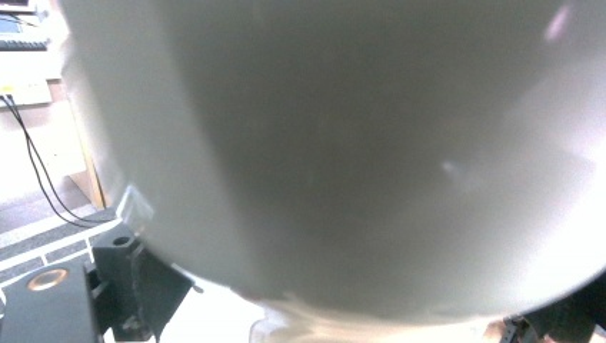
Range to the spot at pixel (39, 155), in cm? The spot at pixel (39, 155) sits about 131.0 centimeters away.
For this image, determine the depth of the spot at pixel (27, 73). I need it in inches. Around 47.2 inches.
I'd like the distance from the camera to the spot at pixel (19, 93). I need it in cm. Somewhere near 117.0 centimeters.
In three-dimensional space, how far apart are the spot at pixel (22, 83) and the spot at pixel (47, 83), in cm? Best guess: 7.9 centimeters.
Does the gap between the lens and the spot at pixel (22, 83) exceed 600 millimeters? yes
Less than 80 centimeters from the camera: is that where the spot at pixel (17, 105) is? no
